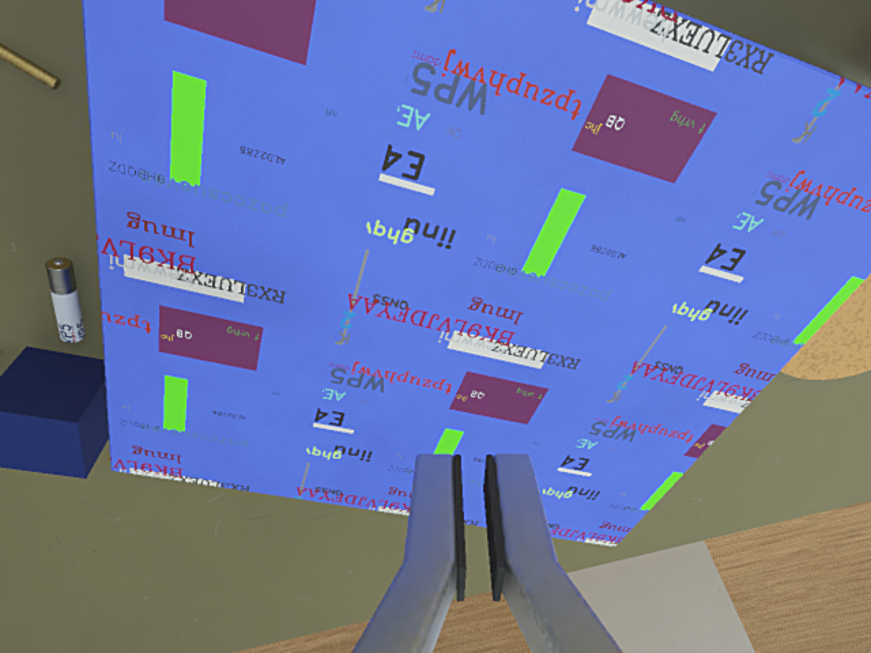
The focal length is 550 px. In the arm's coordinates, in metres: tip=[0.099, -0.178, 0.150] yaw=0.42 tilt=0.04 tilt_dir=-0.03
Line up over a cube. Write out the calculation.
Cube: pixel (53, 412)
Going straight down, the gripper lands at: (455, 316)
Gap right in the image ~ -0.188 m
Gap up in the image ~ -0.076 m
Image right, in the arm's axes = (cos(yaw), sin(yaw)) = (cos(0.42), sin(0.42)) = (0.913, 0.408)
Image up, in the arm's axes = (-sin(yaw), cos(yaw)) = (-0.408, 0.913)
Move = gap right * image right + gap up * image up = -0.188 * (0.913, 0.408) + (-0.076) * (-0.408, 0.913) = (-0.141, -0.146) m
Target = tip + move = (0.099, -0.178) + (-0.141, -0.146) = (-0.042, -0.324) m
Length of the move = sqrt((-0.141)**2 + (-0.146)**2) = 0.203 m
Lined up before moving (within 0.02 m)? 0.203 >= 0.02, so no
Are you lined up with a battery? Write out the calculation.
Battery: pixel (66, 298)
Going straight down, the gripper lands at: (455, 316)
Gap right in the image ~ -0.179 m
Gap up in the image ~ -0.031 m (measured parallel to the ground, though from here the point appears above the landing spot)
Image right, in the arm's axes = (cos(yaw), sin(yaw)) = (cos(0.42), sin(0.42)) = (0.913, 0.408)
Image up, in the arm's axes = (-sin(yaw), cos(yaw)) = (-0.408, 0.913)
Move = gap right * image right + gap up * image up = -0.179 * (0.913, 0.408) + (-0.031) * (-0.408, 0.913) = (-0.151, -0.101) m
Target = tip + move = (0.099, -0.178) + (-0.151, -0.101) = (-0.052, -0.279) m
Length of the move = sqrt((-0.151)**2 + (-0.101)**2) = 0.182 m
Lined up (within 0.02 m)? 0.182 >= 0.02, so no
